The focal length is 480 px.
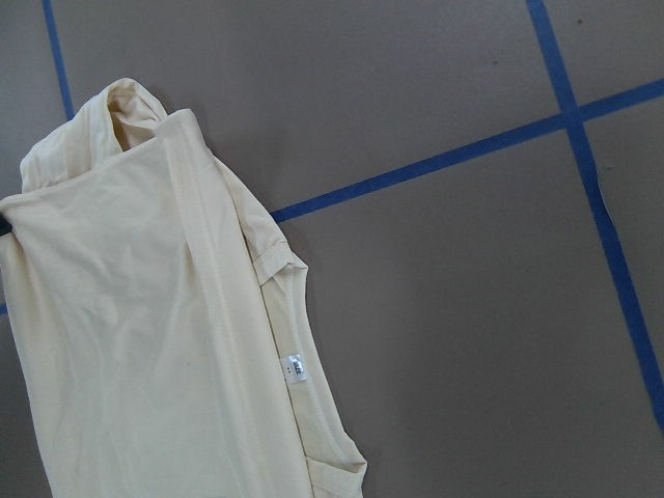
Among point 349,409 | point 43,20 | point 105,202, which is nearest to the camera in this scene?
point 349,409

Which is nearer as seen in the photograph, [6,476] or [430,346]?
[430,346]

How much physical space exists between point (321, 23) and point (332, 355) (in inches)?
9.86

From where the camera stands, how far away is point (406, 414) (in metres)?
0.34

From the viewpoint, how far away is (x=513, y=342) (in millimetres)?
316

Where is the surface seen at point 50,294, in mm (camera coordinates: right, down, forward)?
(-260, 43, 441)

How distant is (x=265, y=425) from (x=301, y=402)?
32mm

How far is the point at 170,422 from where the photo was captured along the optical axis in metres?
0.40

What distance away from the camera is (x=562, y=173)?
30.7 centimetres

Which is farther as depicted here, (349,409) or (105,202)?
(105,202)

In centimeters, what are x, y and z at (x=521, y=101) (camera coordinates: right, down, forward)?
(12.4, -9.6, 31.5)

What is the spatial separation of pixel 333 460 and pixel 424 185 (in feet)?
0.69

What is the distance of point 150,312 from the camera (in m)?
0.41

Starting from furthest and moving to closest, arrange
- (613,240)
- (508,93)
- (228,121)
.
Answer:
(228,121) → (508,93) → (613,240)

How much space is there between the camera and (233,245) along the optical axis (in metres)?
0.38

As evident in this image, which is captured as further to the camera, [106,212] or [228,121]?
[106,212]

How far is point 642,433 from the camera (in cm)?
29.0

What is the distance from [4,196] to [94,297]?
0.520ft

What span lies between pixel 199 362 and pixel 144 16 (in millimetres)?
303

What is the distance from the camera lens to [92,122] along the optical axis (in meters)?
0.41

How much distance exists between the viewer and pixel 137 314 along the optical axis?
41.5cm

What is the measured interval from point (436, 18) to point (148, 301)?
318 mm

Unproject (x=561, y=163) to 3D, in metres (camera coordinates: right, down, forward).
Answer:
(0.146, -0.054, 0.307)
